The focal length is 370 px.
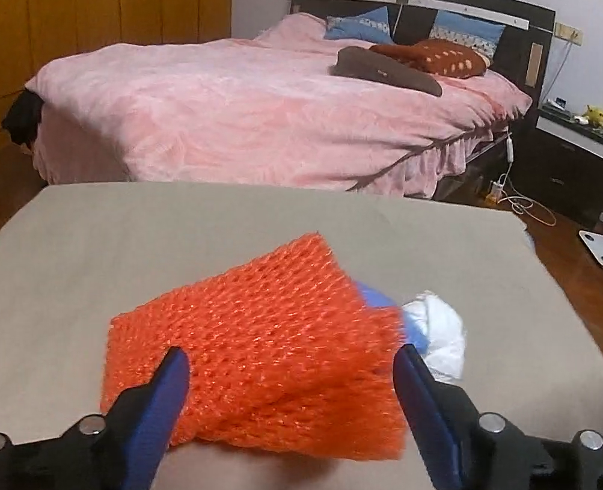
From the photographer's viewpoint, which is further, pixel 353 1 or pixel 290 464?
pixel 353 1

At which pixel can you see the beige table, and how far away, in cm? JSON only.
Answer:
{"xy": [51, 276], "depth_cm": 25.2}

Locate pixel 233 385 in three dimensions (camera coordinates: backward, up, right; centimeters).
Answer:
(-13.6, -5.5, -2.7)

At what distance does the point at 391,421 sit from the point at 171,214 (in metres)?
0.280

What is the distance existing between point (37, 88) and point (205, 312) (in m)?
1.495

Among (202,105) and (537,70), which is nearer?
(202,105)

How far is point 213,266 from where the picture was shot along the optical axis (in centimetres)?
27.9

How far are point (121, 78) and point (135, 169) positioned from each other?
34.6 cm

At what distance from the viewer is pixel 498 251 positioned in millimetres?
330

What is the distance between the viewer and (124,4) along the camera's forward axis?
220.4 cm

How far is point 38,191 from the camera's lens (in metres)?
1.458

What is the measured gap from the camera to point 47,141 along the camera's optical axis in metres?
1.067

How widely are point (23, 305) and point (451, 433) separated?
0.291 meters

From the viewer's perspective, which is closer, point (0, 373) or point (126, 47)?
point (0, 373)

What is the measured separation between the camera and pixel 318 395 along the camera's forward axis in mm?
137

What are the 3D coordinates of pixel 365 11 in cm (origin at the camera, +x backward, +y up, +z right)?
(-210.5, 158.0, 43.9)

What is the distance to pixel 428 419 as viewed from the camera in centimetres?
7.9

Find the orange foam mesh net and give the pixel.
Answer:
(255, 344)

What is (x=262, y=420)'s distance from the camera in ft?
0.458
